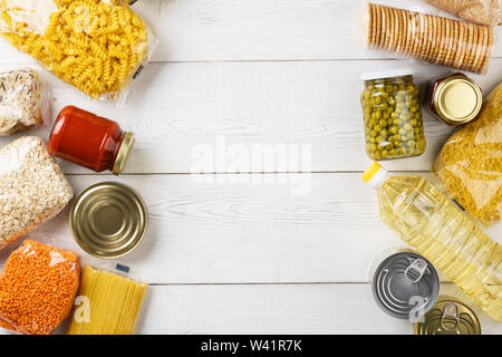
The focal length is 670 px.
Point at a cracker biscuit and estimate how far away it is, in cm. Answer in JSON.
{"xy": [460, 46], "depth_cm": 88.5}
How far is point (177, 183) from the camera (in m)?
0.933
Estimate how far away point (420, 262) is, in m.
0.886
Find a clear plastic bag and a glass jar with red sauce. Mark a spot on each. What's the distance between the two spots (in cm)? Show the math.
Clear plastic bag: pixel (106, 302), depth ≈ 90.2 cm
Glass jar with red sauce: pixel (90, 141), depth ≈ 86.0 cm
Offset in the image plane ≈ 21.5 cm
Depth offset = 90.2 − 86.0 = 4.2 cm
Distance = √(offset in the image plane² + depth offset²) = √(21.5² + 4.2²) = 21.9 cm
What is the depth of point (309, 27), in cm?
92.9
